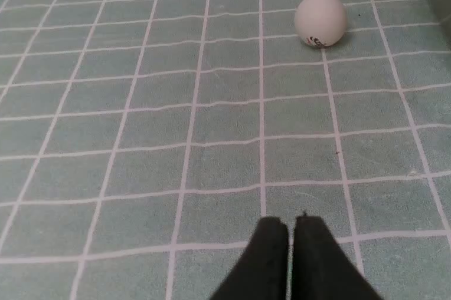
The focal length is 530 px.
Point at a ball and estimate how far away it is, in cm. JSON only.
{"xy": [320, 20], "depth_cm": 38.5}
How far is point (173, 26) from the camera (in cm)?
43.2
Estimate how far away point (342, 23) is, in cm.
39.2
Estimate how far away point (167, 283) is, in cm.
25.5
